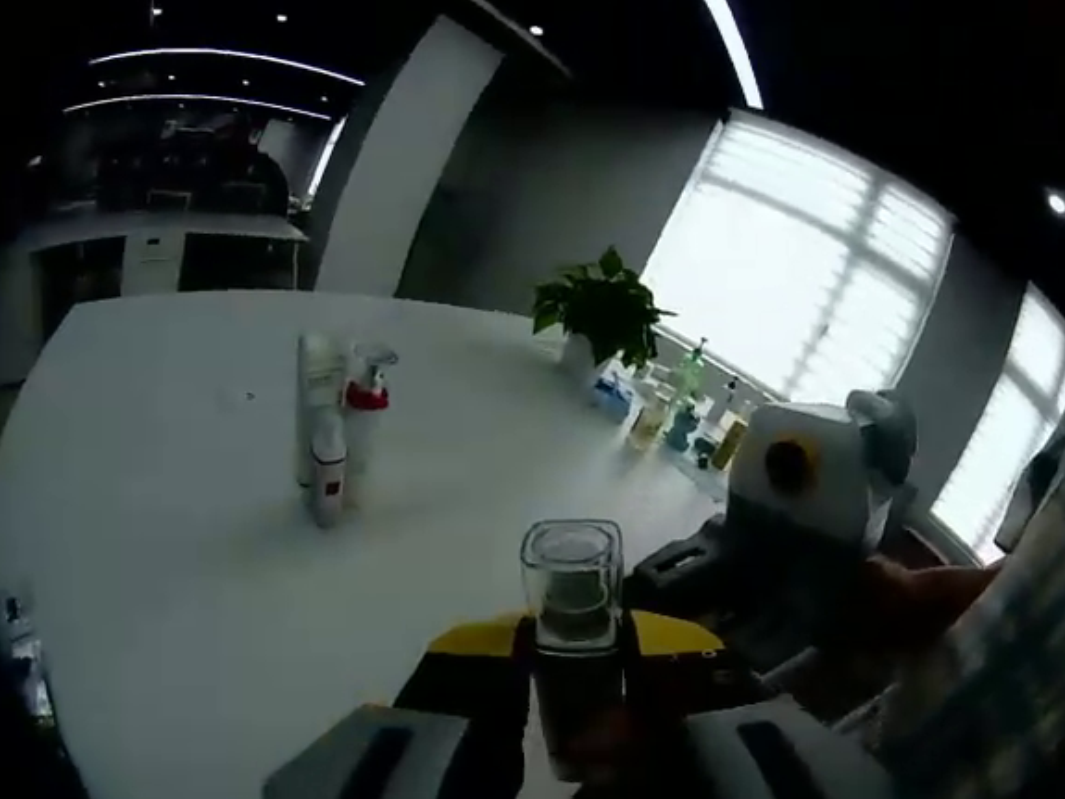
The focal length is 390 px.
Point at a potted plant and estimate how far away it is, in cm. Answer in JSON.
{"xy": [610, 314], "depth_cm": 101.3}
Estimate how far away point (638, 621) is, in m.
0.100
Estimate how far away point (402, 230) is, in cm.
239.2
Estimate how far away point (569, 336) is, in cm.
109.9
